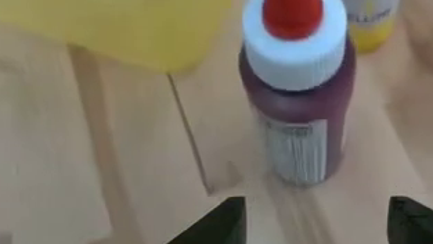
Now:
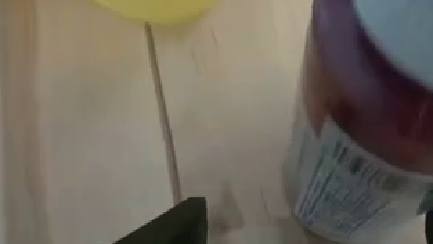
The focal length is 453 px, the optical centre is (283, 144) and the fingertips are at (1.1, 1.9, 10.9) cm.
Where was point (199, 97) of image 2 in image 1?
[206, 110]
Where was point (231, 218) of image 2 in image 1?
[235, 178]
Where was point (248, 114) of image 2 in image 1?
[236, 115]
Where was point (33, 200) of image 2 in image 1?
[118, 187]
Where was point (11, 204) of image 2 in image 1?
[106, 191]
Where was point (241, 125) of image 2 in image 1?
[233, 123]
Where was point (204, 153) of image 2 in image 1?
[213, 143]
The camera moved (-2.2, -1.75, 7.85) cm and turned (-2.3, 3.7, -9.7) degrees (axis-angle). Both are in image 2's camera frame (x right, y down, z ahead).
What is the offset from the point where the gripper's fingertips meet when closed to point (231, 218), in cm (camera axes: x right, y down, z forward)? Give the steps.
Same point in image 1: (235, 178)
Lens distortion: small
Corrected for the turn = (235, 178) rotated by (2.3, -3.7, 9.7) degrees = (202, 149)
Shift in y = 149 - 218 = -69 px
Pixels from centre = 149 - 144 = 5 px
Depth = (focal length × move down - pixels from centre × move ahead) / shift = (453 × (-1.75) - 5 × 7.85) / (-69) = (-792.75 - 39.25) / (-69) = -832 / (-69) = 12.1 cm
Right of the camera = (x - centre x) × depth / focal length = (231 - 283) × 12.1 / 453 = -1.4 cm
Down from the camera = (y - centre y) × depth / focal length = (218 - 144) × 12.1 / 453 = 2.0 cm
Offset = (right, down, depth) - fingertips = (-1.4, 2.0, 12.1) - (1.1, 1.9, 10.9) = (-2.5, 0.1, 1.2) cm
Is that point where the fingertips would close? maybe
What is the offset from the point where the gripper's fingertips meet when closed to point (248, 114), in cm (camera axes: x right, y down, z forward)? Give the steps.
Same point in image 1: (236, 115)
Lens distortion: small
Corrected for the turn = (236, 115) rotated by (2.3, -3.7, 9.7) degrees = (213, 86)
Shift in x = 213 - 248 = -35 px
Pixels from centre = 213 - 283 = -70 px
Depth = (focal length × move right - pixels from centre × move ahead) / shift = (453 × (-2.2) - (-70) × 7.85) / (-35) = (-996.6 - (-549.5)) / (-35) = -447.1 / (-35) = 12.8 cm
Right of the camera = (x - centre x) × depth / focal length = (248 - 283) × 12.8 / 453 = -1.0 cm
Down from the camera = (y - centre y) × depth / focal length = (114 - 144) × 12.8 / 453 = -0.8 cm
Offset = (right, down, depth) - fingertips = (-1.0, -0.8, 12.8) - (1.1, 1.9, 10.9) = (-2.1, -2.7, 1.9) cm
Is that point where the fingertips would close? no
